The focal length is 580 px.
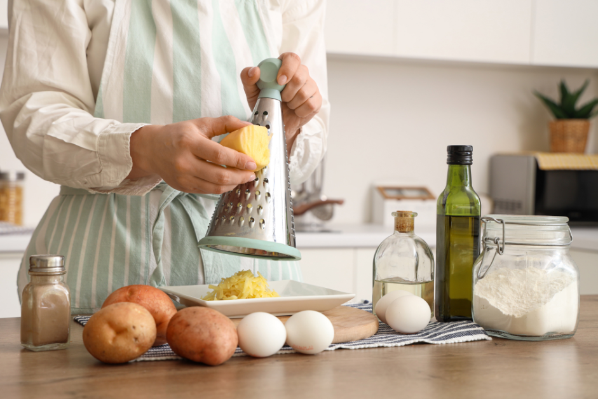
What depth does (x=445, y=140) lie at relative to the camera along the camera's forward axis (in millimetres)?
2633

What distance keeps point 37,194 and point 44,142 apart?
150 centimetres

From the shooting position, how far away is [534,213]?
7.79 ft

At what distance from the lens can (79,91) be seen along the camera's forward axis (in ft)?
3.00

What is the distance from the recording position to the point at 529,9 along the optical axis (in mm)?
2346

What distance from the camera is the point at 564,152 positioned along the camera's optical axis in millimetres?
2564

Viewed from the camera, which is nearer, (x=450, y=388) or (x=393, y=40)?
(x=450, y=388)

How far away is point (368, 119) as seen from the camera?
8.39 ft

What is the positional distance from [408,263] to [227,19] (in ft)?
1.72

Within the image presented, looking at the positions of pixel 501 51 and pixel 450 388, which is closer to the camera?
pixel 450 388

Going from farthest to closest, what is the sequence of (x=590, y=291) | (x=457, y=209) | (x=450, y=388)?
1. (x=590, y=291)
2. (x=457, y=209)
3. (x=450, y=388)

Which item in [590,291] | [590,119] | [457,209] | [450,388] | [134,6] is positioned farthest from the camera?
[590,119]

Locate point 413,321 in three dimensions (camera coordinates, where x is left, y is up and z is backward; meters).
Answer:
(-0.14, -0.15, -0.69)

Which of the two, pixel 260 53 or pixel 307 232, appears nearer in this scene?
pixel 260 53

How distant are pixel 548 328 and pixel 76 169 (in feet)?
2.14

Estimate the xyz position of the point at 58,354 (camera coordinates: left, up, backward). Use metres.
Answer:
(0.25, -0.16, -0.60)

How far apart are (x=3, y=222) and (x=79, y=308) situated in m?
1.33

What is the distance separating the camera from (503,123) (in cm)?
269

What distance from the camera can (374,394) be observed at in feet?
1.62

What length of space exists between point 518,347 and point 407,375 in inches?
7.3

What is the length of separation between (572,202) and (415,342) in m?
1.98

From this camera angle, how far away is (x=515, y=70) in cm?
266

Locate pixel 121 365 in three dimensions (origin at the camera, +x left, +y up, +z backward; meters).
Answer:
(0.17, -0.16, -0.56)
